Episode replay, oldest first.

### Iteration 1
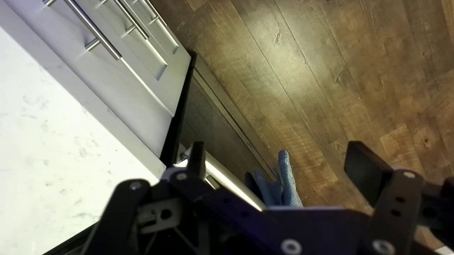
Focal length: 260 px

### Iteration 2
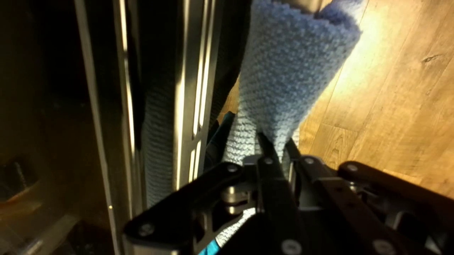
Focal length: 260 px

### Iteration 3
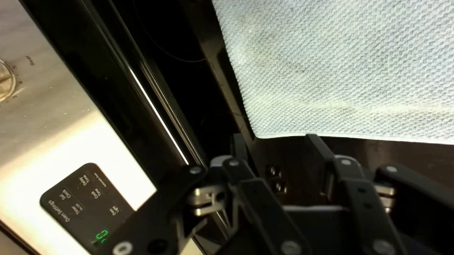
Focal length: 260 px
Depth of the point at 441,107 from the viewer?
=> The distance from the camera to the point at 441,107 comes out to 0.8 ft.
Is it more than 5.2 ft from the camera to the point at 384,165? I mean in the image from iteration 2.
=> Nope
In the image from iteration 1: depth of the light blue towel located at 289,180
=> The z-distance from the camera to the light blue towel located at 289,180 is 2.3 ft.
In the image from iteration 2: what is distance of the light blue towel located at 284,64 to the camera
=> The distance from the camera to the light blue towel located at 284,64 comes out to 0.5 ft.
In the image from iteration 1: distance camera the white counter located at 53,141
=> Along the camera's viewing axis, the white counter located at 53,141 is 1.0 ft out.
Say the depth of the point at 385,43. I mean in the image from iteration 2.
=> The camera sees the point at 385,43 at a depth of 2.9 ft.
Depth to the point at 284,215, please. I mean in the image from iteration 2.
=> The point at 284,215 sits 0.3 ft from the camera.
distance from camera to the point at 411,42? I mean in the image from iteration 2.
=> By my estimate, the point at 411,42 is 2.8 ft from the camera.
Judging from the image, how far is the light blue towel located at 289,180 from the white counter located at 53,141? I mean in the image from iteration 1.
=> The straight-line distance between the light blue towel located at 289,180 and the white counter located at 53,141 is 1.8 ft.
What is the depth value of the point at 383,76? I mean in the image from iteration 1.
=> The point at 383,76 has a depth from the camera of 4.2 ft.
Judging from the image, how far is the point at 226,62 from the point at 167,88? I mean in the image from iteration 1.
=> From the point at 226,62 to the point at 167,88 it is 2.2 ft.
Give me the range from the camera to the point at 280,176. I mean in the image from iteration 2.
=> Relative to the camera, the point at 280,176 sits at a depth of 0.4 ft.
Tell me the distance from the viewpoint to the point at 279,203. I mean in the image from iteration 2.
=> The point at 279,203 sits 0.3 ft from the camera.
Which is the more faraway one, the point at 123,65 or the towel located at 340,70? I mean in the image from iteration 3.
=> Seen from the camera, of the point at 123,65 and the towel located at 340,70 the further one is the point at 123,65.
